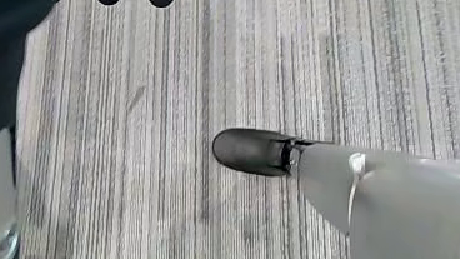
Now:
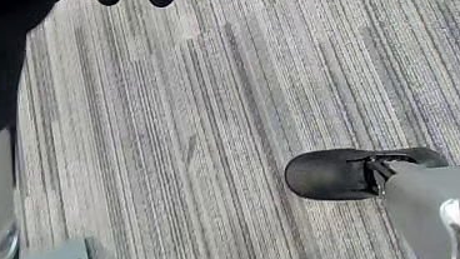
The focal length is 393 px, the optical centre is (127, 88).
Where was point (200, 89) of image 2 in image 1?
[163, 46]
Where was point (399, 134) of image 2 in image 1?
[320, 133]
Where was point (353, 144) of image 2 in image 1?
[280, 130]
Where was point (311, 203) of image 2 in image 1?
[228, 171]
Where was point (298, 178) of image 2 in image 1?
[223, 146]
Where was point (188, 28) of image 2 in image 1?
out of view
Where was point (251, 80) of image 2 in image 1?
[212, 51]
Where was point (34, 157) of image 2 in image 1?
out of view
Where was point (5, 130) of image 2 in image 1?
on the gripper
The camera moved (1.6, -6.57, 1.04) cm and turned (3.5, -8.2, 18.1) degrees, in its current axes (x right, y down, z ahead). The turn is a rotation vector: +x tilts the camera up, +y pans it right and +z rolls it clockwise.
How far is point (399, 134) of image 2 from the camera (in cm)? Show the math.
Same point in image 1: (320, 133)
Lens distortion: small
With the camera's turn undone = (320, 133) rotated by (-3.5, 8.2, -18.1) degrees = (405, 85)
Disparity in y = 85 - 134 = -49 px
Pixels from centre = 85 - 88 = -3 px
Depth = (focal length * move down - pixels from centre * move ahead) / disparity = (393 * (-6.57) - (-3) * 1.04) / (-49) = (-2582.01 - (-3.12)) / (-49) = -2578.89 / (-49) = 52.6 cm
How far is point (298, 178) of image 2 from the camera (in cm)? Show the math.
Same point in image 1: (223, 146)
Lens distortion: small
With the camera's turn undone = (223, 146) rotated by (-3.5, 8.2, -18.1) degrees = (304, 130)
Disparity in y = 130 - 178 = -48 px
Pixels from centre = 130 - 88 = 42 px
Depth = (focal length * move down - pixels from centre * move ahead) / disparity = (393 * (-6.57) - 42 * 1.04) / (-48) = (-2582.01 - 43.68) / (-48) = -2625.69 / (-48) = 54.7 cm
